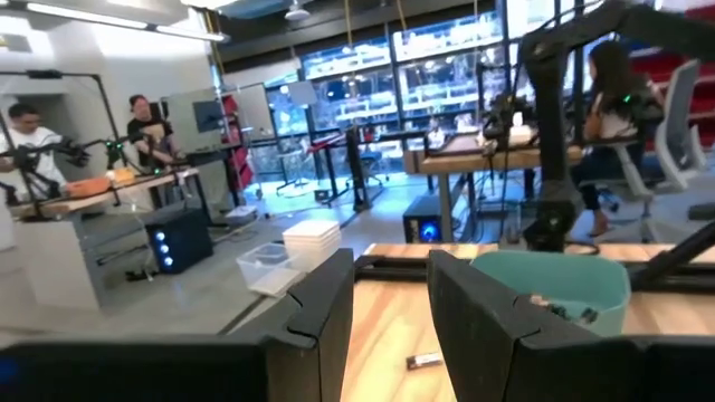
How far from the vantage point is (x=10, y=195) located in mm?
2951

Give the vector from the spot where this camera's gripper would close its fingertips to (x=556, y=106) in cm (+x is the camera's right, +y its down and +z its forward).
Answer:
(29.0, -16.9, 44.1)

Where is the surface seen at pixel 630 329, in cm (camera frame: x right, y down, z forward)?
(36.7, 17.1, 48.6)

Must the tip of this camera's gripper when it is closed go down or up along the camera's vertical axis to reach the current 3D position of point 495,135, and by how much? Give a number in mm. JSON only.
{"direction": "up", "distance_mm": 396}

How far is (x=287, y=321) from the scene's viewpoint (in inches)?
2.48

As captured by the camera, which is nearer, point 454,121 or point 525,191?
point 525,191

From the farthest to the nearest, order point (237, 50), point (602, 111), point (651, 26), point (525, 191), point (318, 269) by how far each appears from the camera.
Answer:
point (237, 50)
point (525, 191)
point (602, 111)
point (651, 26)
point (318, 269)

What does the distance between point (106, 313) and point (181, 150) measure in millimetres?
1731

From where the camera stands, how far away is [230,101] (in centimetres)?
468.7

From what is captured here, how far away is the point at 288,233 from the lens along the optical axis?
285.1 centimetres

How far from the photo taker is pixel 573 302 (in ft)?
1.80

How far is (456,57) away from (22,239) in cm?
457.5

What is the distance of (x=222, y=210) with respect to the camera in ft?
14.80

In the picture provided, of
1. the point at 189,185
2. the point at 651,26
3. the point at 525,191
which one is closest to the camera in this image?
the point at 651,26

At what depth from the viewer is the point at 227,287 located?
281.6cm

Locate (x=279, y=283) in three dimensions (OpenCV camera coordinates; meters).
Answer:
(-0.591, 0.573, 2.633)

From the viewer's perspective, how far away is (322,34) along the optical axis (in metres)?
4.66

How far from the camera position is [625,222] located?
253.7 cm

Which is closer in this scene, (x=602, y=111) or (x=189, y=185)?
(x=602, y=111)

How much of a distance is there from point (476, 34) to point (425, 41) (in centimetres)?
59.8

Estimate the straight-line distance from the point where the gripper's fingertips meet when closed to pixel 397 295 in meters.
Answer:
0.58

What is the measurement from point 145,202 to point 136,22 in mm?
1918

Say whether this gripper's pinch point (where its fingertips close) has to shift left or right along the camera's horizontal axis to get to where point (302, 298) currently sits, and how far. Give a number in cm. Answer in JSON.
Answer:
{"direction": "left", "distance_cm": 2.2}

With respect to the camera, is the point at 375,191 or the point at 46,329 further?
the point at 375,191

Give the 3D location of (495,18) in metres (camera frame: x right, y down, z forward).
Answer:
(1.543, -2.134, 4.112)

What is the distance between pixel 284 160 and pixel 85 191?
264.0 centimetres

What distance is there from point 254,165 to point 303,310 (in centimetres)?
543.9
